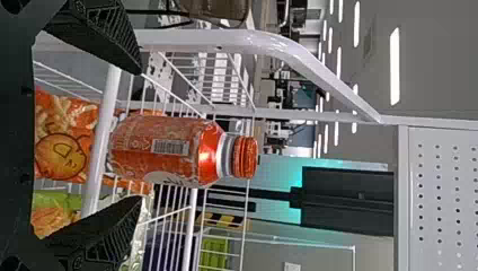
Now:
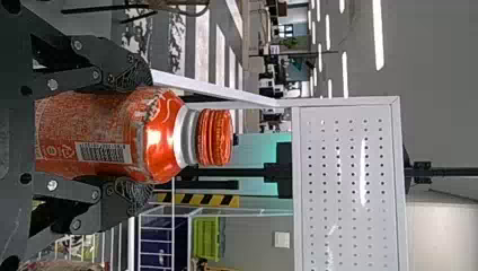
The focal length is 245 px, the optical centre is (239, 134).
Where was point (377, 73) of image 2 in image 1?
[390, 108]
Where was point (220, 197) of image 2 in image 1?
[229, 218]
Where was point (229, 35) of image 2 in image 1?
[245, 56]
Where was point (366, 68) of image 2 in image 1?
[380, 102]
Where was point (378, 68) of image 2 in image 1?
[392, 103]
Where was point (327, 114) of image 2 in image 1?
[442, 137]
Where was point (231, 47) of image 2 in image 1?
[246, 68]
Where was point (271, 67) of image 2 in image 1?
[280, 91]
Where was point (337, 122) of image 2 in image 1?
[455, 147]
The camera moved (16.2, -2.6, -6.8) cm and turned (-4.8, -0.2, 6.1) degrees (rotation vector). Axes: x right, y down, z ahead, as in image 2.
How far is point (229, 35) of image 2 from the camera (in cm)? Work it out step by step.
Same point in image 1: (245, 56)
Lens distortion: small
Without the rotation = (245, 56) rotated by (4.8, 0.2, -6.1) degrees = (236, 33)
Shift in x = 236 - 229 = 7 px, too small to triangulate
Depth by eye ≈ 533.0 cm
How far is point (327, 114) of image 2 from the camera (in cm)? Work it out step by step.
Same point in image 1: (442, 137)
Lens distortion: small
Without the rotation = (442, 137) rotated by (4.8, 0.2, -6.1) degrees = (443, 95)
Shift in x = 443 - 327 = 116 px
Pixels from centre = 443 - 239 = 204 px
Depth = (focal length * move right - pixels from centre * move ahead) / shift = (245 * 16.2 - 204 * (-6.8)) / 116 = (3969 - (-1387.2)) / 116 = 5356.2 / 116 = 46.2 cm
